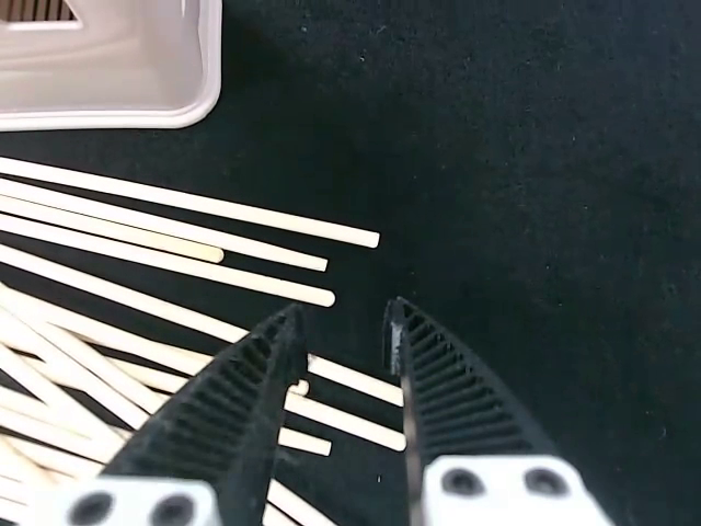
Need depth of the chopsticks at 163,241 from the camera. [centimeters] 18.2
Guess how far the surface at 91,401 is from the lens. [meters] 0.172
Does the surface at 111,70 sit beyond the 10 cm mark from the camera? yep
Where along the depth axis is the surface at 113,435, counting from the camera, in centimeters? 16.9
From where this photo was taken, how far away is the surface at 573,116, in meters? 0.197
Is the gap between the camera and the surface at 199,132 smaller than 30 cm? yep
